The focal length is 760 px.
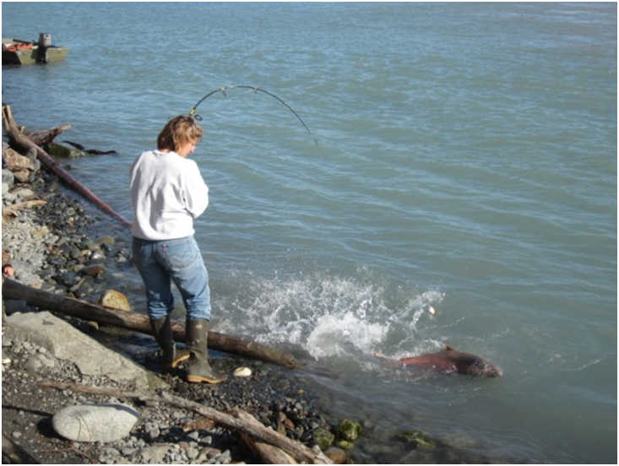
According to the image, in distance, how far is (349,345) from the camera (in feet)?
25.3

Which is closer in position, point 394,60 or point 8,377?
point 8,377

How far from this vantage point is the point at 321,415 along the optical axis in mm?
6117

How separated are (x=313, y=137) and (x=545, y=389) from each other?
32.0 feet

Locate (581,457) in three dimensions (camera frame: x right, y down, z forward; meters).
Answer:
(2.24, 1.85, 6.25)

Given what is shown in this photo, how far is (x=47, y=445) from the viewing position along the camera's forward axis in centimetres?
472

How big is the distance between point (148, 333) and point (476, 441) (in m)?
2.94

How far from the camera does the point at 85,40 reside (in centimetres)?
3094

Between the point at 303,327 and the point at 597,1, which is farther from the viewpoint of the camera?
the point at 597,1

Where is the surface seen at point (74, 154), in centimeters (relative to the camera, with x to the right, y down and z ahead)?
(-454, -153, 1466)

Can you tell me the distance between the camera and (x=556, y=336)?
834cm

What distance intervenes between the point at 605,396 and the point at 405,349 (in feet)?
6.43

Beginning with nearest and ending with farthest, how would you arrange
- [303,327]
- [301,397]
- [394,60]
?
[301,397] < [303,327] < [394,60]

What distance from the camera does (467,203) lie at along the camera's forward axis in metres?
12.3

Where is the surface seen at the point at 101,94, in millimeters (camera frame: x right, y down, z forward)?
(-5761, -3852, 21047)

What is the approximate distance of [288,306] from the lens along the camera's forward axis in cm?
851

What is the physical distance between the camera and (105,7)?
4231 centimetres

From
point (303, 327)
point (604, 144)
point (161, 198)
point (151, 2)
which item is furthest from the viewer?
point (151, 2)

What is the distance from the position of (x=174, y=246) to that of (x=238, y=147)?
34.0ft

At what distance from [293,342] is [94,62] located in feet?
68.0

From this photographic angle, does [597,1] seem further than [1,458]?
Yes

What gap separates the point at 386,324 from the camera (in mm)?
8312

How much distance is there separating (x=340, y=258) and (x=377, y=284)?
3.07ft
